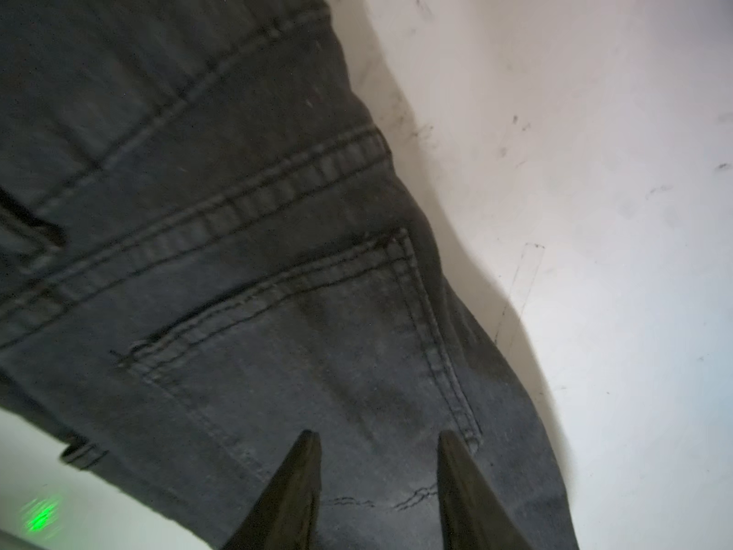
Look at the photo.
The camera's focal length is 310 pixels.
How far is the surface at (179,24) from me, looking through this camera? 98 millimeters
how far apart the surface at (727,500) and the surface at (555,152) 388 millimeters
Work out whether the surface at (196,228) or the surface at (443,463) is the more distant one. the surface at (196,228)
